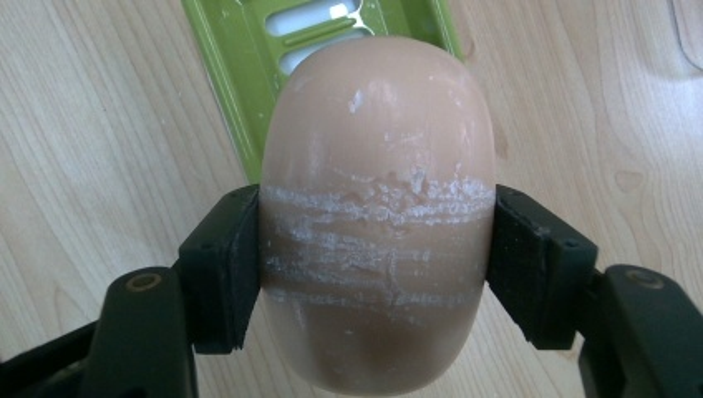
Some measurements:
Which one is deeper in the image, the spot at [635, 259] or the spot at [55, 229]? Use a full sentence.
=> Of the pair the spot at [55, 229] and the spot at [635, 259], the one farther out is the spot at [635, 259].
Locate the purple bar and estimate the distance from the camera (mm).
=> No purple bar in view, so I can't say.
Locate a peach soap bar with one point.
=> [377, 208]
